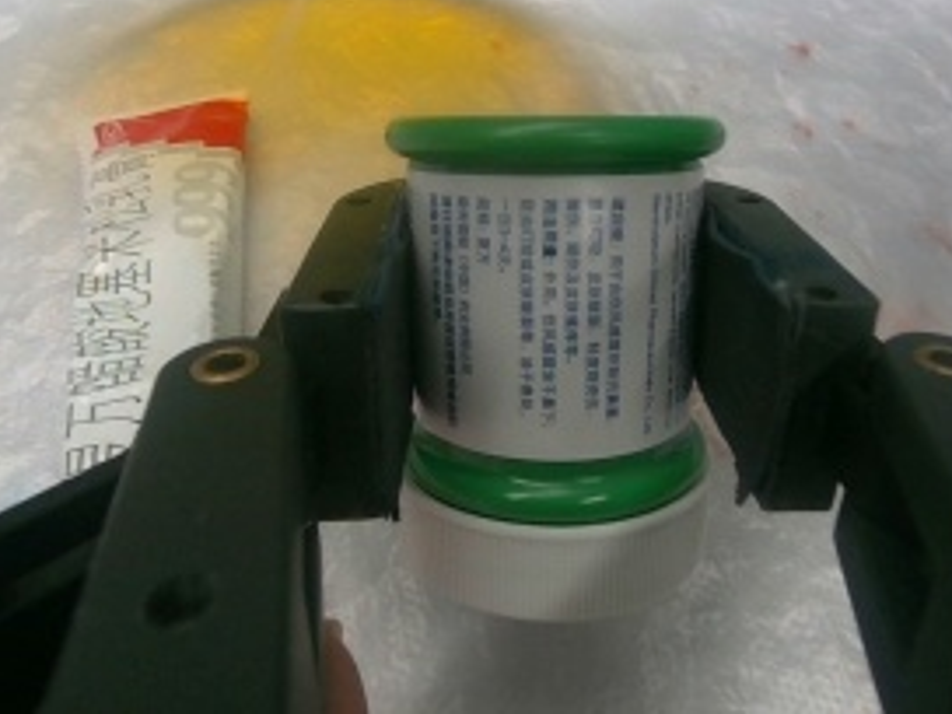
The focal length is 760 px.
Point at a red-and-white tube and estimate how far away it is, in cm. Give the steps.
Location: (159, 257)
Opposite edges: (79, 282), (240, 291)
Size in the image = √((240 - 79)² + (291 - 282)²) = 161 px
True size ≈ 2.5 cm
Distance = focal length × true size / size in the image = 760 × 2.5 / 161 = 11.8 cm
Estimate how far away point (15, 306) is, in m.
0.127
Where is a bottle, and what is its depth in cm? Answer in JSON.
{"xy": [554, 309], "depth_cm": 8.6}
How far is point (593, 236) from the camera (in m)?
0.085
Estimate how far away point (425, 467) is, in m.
0.094
